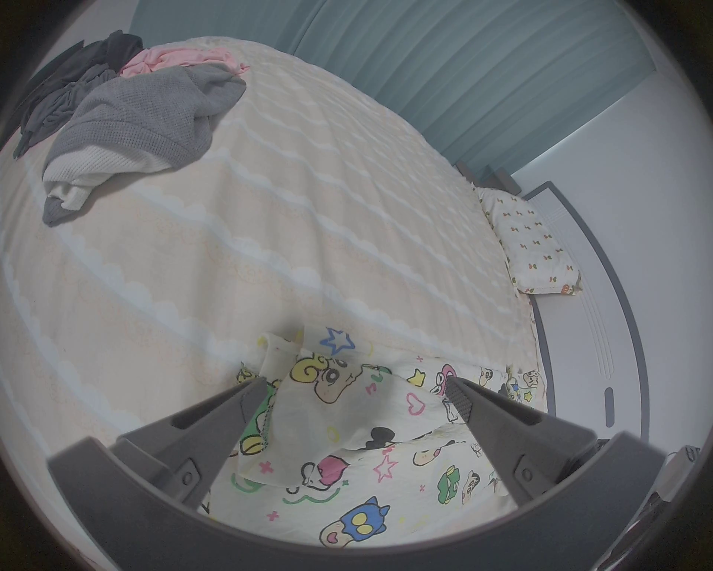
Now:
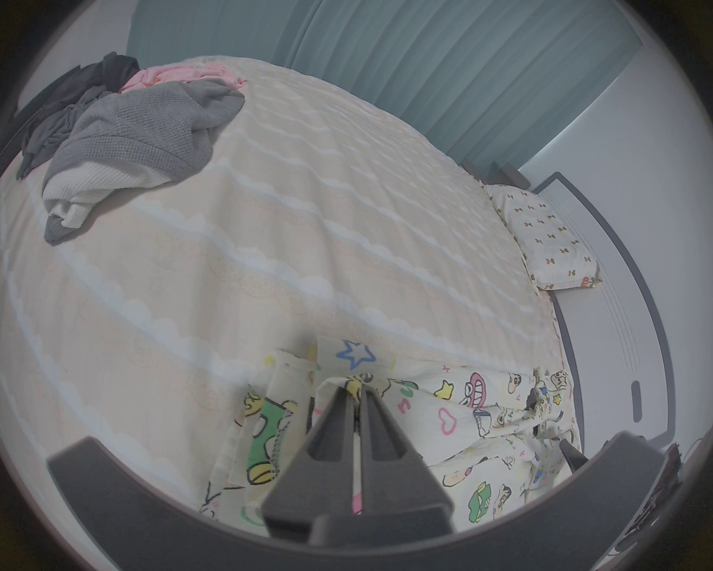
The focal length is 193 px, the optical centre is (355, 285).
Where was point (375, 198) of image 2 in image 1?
[366, 195]
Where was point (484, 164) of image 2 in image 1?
[478, 166]
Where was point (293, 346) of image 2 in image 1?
[283, 329]
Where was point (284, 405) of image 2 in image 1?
[274, 384]
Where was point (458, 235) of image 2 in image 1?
[443, 235]
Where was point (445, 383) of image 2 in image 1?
[417, 371]
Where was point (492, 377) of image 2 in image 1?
[464, 369]
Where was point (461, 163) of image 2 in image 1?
[455, 164]
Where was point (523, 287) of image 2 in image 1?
[503, 288]
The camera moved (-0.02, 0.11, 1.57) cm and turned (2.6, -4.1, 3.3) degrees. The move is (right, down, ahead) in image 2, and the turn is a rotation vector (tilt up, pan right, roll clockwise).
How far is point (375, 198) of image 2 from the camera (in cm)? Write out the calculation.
Match in image 1: (366, 195)
Lens distortion: small
Without the rotation = (366, 195) rotated by (-2.6, 4.1, -3.3) degrees = (375, 204)
Parallax in y = 204 − 198 = 6 px, too small to triangulate
Depth by eye ≈ 25.4 cm
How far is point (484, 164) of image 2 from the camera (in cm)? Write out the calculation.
Match in image 1: (478, 166)
Lens distortion: too large to triangulate
Depth by eye ≈ 115.1 cm
